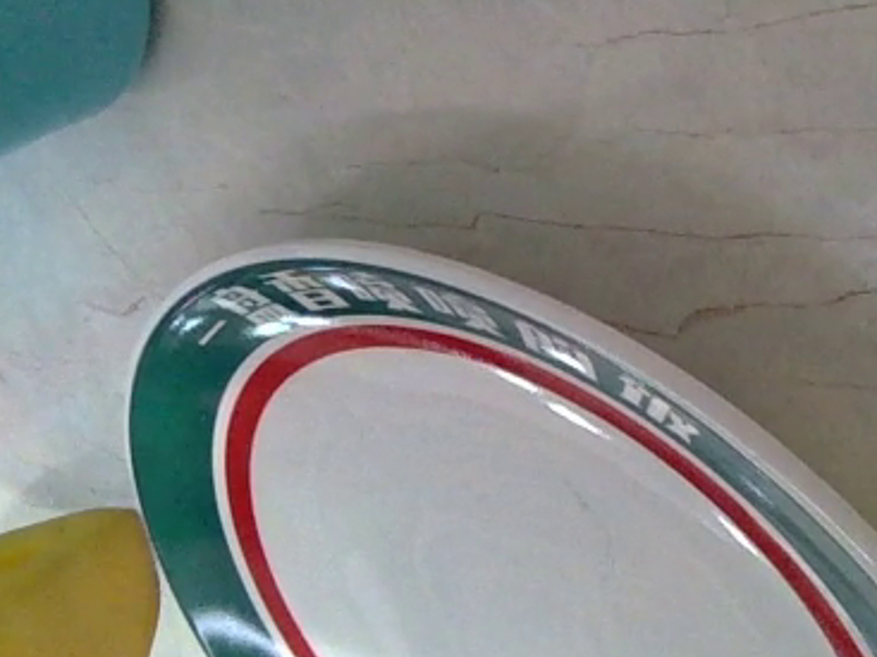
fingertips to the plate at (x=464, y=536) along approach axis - 5cm
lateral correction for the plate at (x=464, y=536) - left
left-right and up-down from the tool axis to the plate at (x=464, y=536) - 2cm to the left; 5cm down
